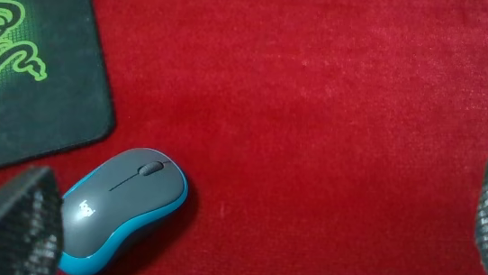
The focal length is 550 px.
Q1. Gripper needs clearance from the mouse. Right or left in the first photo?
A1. right

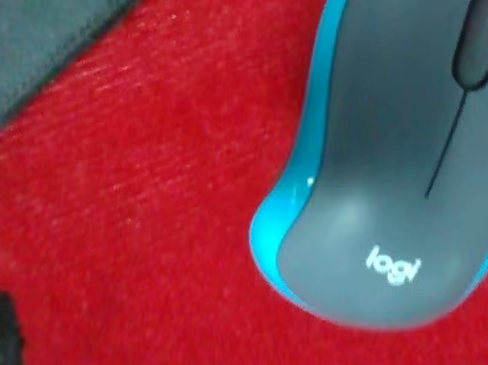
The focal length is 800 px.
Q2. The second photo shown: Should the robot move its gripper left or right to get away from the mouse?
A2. left

